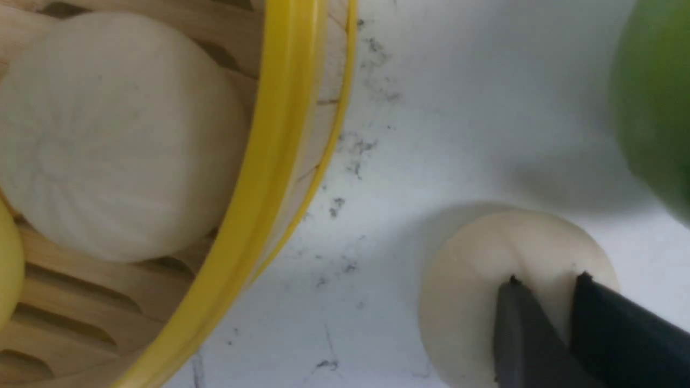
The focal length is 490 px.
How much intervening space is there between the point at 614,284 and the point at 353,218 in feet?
0.238

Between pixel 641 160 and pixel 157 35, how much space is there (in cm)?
9.8

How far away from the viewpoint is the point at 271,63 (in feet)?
0.257

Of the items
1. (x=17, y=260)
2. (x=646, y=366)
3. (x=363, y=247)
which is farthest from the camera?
(x=363, y=247)

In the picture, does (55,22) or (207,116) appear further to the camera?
(55,22)

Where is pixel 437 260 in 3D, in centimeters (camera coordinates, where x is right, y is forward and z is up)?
(2.6, 13.5, -1.9)

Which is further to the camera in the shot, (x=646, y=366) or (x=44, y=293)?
(x=44, y=293)

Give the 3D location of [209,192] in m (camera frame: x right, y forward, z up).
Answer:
(-0.026, 0.095, 0.000)

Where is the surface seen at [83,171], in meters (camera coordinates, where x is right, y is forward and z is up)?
(-0.046, 0.088, 0.004)

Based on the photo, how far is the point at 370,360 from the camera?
0.157m

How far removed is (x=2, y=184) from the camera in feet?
0.313

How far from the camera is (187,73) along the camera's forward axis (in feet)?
0.305

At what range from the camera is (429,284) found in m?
0.135

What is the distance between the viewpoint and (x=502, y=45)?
0.135 m

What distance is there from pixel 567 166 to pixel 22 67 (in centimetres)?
13.1

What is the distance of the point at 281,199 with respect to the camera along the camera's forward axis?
0.290ft

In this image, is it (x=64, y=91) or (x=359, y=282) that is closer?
(x=64, y=91)

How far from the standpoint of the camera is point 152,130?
89 millimetres

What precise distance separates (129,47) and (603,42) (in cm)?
11.6

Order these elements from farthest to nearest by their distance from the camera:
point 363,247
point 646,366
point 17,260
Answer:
point 363,247 → point 17,260 → point 646,366

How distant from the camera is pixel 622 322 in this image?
9.0 centimetres
